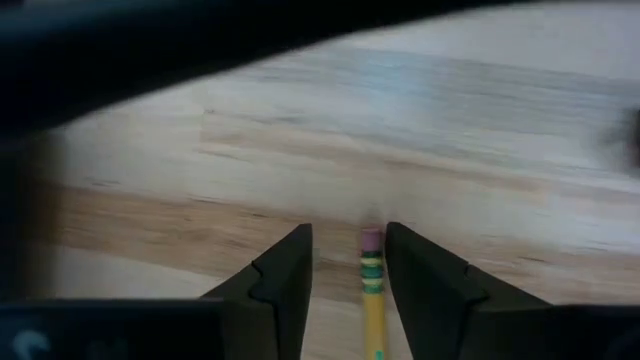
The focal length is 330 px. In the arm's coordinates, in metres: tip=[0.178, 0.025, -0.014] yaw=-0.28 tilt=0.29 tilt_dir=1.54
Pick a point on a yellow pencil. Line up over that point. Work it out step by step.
Yellow pencil: pixel (372, 244)
Going straight down, the gripper lands at: (352, 237)
Gap right in the image ≈ 0.007 m
Gap up in the image ≈ -0.002 m
Image right, in the arm's axes = (cos(yaw), sin(yaw)) = (cos(-0.28), sin(-0.28)) = (0.961, -0.276)
Image up, in the arm's axes = (-sin(yaw), cos(yaw)) = (0.276, 0.961)
Move = gap right × image right + gap up × image up = 0.007 × (0.961, -0.276) + (-0.002) × (0.276, 0.961) = (0.006, -0.004) m
New position = tip + move = (0.178, 0.025) + (0.006, -0.004) = (0.184, 0.021) m
Distance to move = √(0.006² + (-0.004)²) = 0.007 m
Lined up before moving (within 0.02 m)? 0.007 < 0.02, so yes
